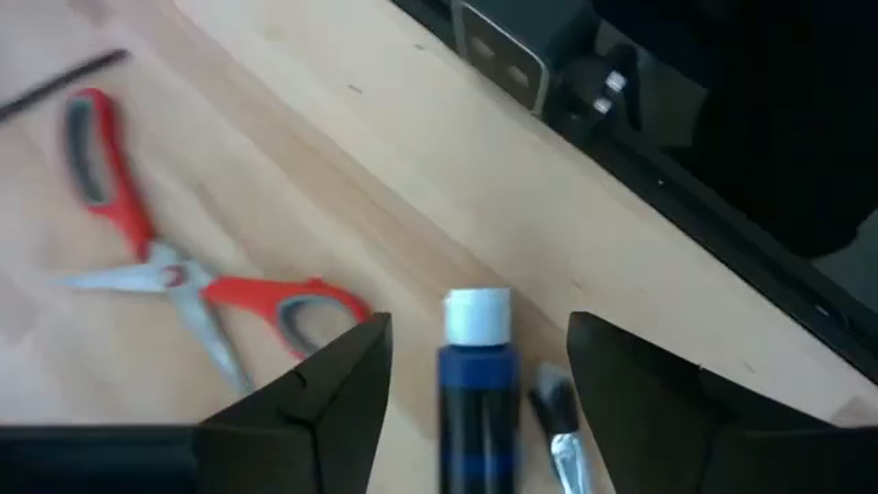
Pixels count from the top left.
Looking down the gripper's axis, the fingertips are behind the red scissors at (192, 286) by 10.3cm.
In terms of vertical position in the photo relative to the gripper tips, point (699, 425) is further down.
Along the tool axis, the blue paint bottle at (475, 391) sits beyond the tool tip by 4.1cm.
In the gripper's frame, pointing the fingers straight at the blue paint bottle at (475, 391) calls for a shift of 0.2cm right and 5.0cm down.
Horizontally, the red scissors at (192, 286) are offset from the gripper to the left.
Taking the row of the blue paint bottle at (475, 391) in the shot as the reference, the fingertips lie above it.
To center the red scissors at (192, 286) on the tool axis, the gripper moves 13.5cm left and 3.6cm down.
